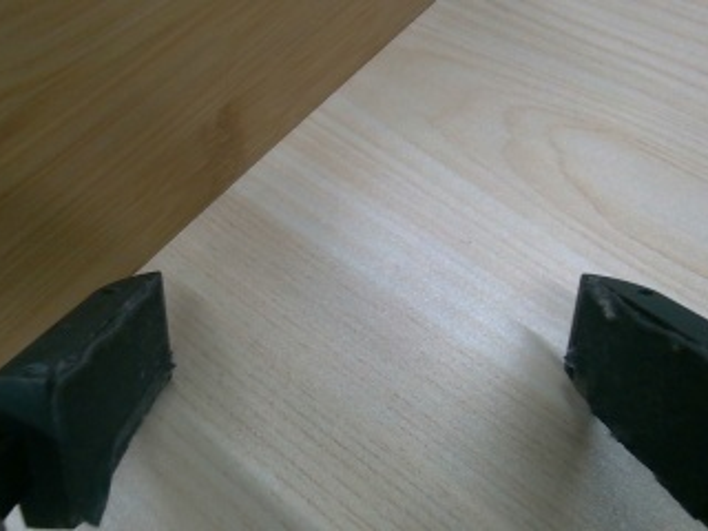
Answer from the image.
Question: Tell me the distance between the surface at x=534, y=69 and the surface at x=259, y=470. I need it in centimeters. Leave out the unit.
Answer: 13.5

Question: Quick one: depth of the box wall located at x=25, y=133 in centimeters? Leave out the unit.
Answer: 6.9

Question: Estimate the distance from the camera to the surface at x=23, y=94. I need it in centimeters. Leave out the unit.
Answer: 6.5

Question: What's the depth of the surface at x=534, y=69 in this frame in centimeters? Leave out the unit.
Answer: 14.8

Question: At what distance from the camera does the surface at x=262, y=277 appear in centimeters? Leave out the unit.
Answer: 11.0

